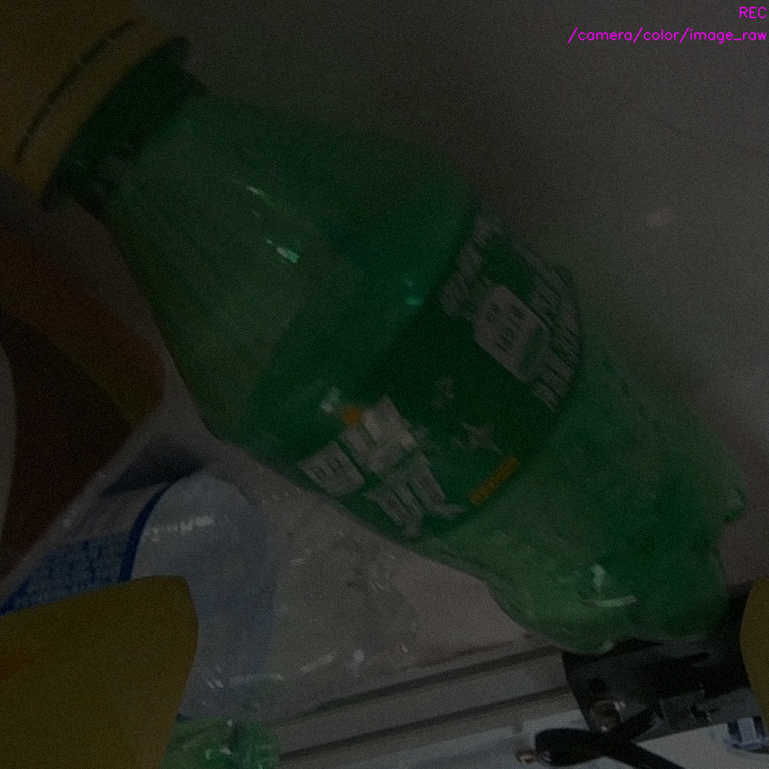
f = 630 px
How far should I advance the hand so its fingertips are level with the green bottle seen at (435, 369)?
0.012 m
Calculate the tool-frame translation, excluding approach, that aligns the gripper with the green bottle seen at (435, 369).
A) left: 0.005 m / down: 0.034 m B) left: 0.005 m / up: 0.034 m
B)
